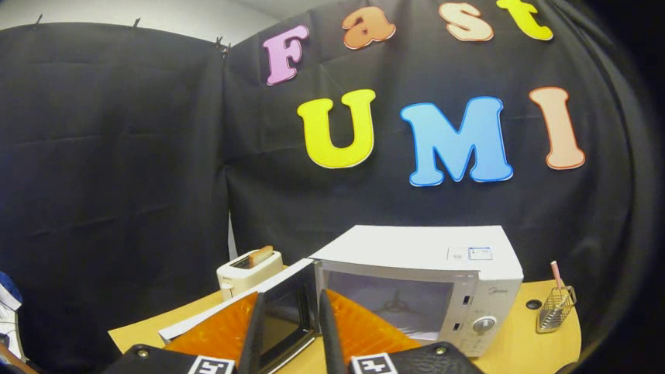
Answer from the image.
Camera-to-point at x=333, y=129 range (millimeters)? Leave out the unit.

945

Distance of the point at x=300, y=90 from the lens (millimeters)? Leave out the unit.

1014

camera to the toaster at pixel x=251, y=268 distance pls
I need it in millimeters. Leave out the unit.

631

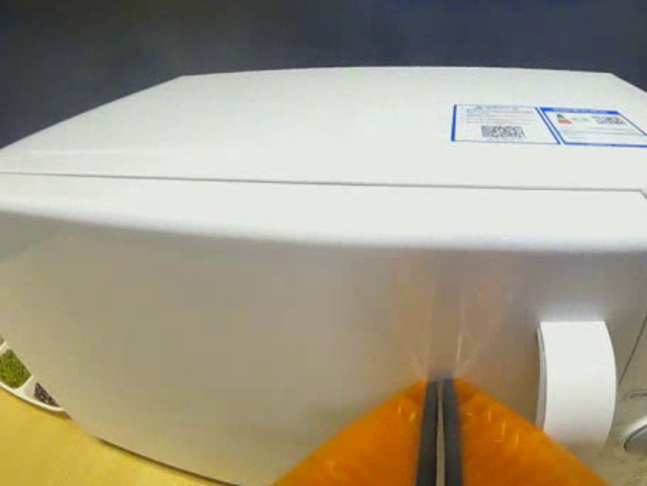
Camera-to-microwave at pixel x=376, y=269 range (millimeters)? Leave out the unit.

120

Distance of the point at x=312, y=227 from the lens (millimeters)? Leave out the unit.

119

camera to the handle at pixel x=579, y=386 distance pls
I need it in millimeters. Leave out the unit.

106

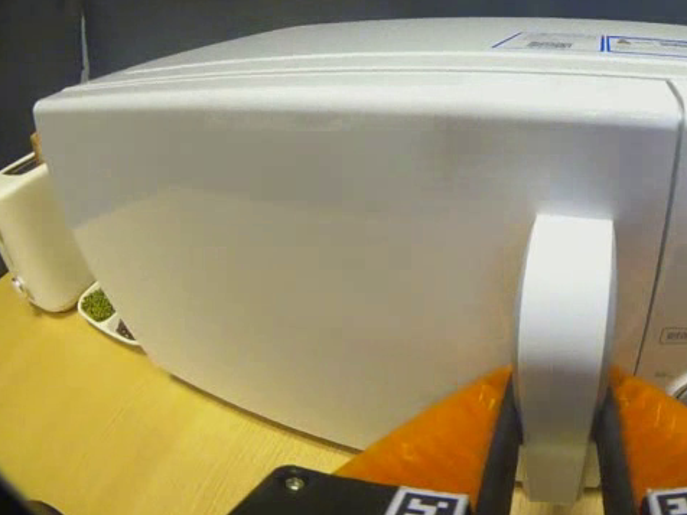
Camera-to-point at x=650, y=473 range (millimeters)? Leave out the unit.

75

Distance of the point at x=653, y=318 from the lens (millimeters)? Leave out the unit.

110

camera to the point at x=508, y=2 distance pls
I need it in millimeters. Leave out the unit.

457

